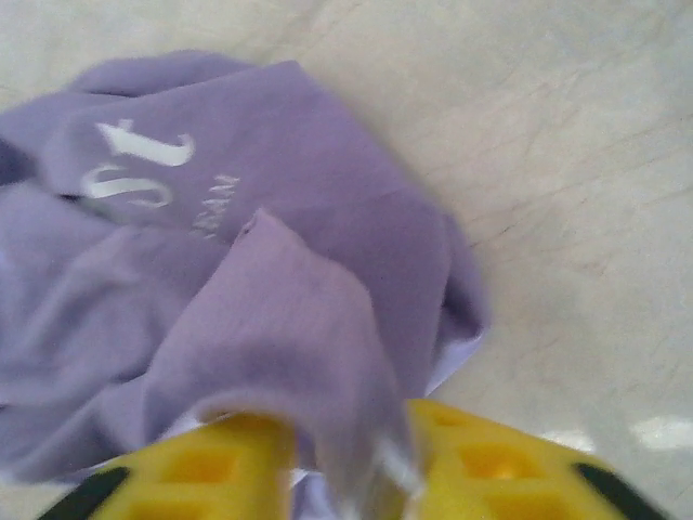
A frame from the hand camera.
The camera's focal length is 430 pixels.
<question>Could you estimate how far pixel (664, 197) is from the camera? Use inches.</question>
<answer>Pixel (664, 197) sits about 6.3 inches away.</answer>
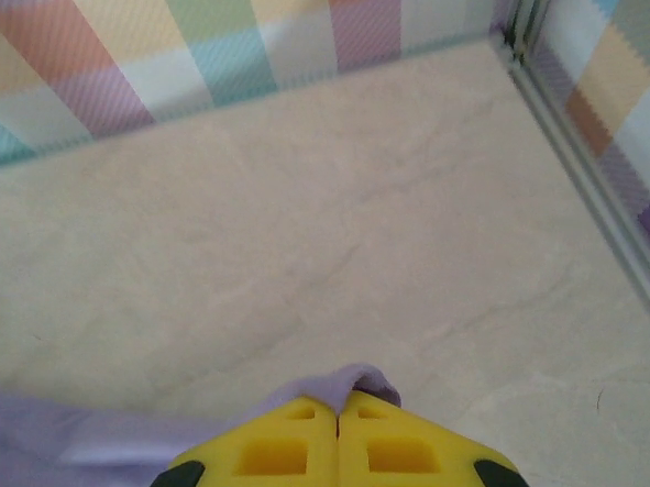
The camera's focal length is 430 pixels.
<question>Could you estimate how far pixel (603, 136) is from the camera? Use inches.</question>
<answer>Pixel (603, 136) sits about 19.5 inches away.</answer>
